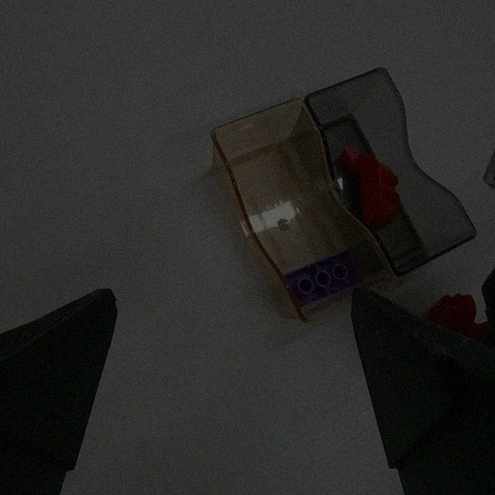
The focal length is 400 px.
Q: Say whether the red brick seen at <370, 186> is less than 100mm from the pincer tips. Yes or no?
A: no
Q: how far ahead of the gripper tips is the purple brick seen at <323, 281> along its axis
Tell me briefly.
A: Looks like 112mm.
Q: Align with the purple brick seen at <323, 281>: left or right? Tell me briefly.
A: Right, judging by the image.
